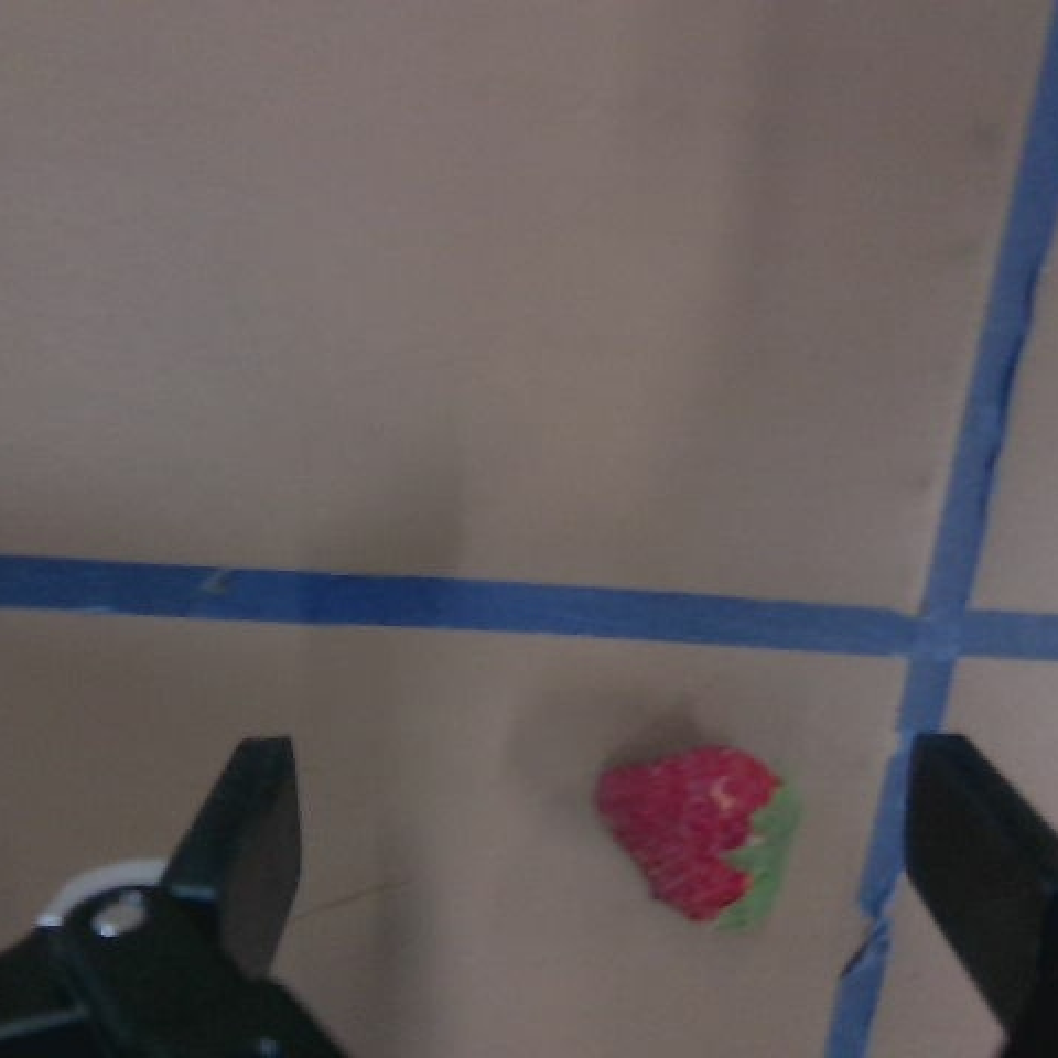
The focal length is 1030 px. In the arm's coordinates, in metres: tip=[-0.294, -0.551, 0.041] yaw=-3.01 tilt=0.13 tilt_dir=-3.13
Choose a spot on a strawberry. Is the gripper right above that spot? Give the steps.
Strawberry: at (706, 816)
Going straight down, the gripper lands at: (563, 681)
Gap right in the picture ≈ 0.022 m
Gap up in the picture ≈ -0.017 m
Picture right, in the arm's axes = (cos(yaw), sin(yaw)) = (cos(-3.01), sin(-3.01)) = (-0.991, -0.131)
Picture up, in the arm's axes = (-sin(yaw), cos(yaw)) = (0.131, -0.991)
Move = gap right × picture right + gap up × picture up = 0.022 × (-0.991, -0.131) + (-0.017) × (0.131, -0.991) = (-0.024, 0.014) m
Target = tip + move = (-0.294, -0.551) + (-0.024, 0.014) = (-0.318, -0.537) m
Length of the move = √((-0.024)² + 0.014²) = 0.028 m
Lined up (within 0.02 m)? 0.028 ≥ 0.02, so no
